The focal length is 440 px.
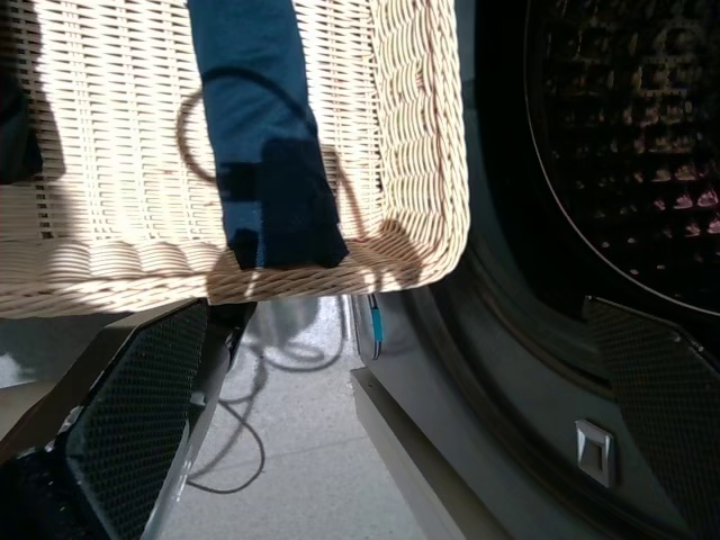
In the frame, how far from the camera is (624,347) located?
94 millimetres

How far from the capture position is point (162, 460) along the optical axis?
81 millimetres

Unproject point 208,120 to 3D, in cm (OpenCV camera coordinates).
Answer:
(-8.6, -8.6, 25.5)

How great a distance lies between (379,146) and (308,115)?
0.05 meters

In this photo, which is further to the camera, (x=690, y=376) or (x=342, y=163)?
(x=342, y=163)

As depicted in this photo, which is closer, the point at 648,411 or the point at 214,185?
the point at 648,411

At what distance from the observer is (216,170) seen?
261 mm

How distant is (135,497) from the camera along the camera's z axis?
7.1 cm

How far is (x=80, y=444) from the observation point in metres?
0.06

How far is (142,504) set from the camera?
0.07 meters

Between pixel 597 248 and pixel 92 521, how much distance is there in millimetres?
296

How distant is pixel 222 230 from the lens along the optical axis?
266 millimetres

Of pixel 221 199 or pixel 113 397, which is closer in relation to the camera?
pixel 113 397

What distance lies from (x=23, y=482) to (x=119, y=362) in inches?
0.78

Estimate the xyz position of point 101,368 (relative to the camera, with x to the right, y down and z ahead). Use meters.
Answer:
(-0.040, 0.016, 0.068)

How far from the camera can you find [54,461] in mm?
55

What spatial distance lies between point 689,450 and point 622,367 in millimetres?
21
